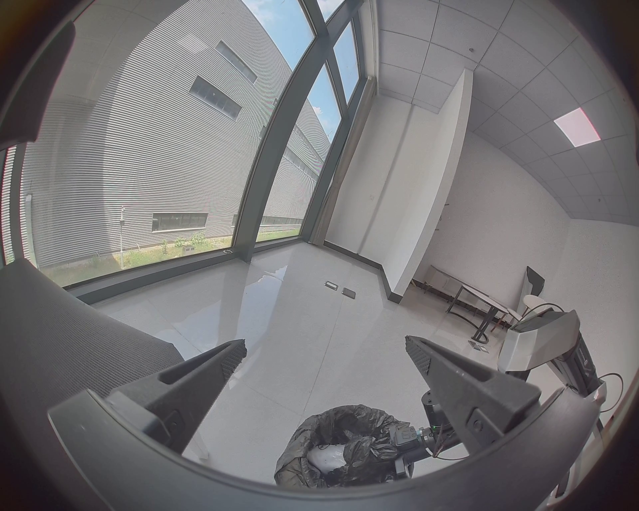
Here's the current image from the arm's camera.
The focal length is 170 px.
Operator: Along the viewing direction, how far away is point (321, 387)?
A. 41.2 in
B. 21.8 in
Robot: B
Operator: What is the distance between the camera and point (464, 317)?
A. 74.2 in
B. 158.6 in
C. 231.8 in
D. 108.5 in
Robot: A
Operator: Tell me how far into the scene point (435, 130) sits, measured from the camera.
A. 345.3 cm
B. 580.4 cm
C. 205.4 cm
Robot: C
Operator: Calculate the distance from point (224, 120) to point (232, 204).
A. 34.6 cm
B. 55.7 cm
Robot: B
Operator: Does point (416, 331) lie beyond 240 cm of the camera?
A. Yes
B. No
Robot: B
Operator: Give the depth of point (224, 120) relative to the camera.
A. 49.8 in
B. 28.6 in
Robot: B
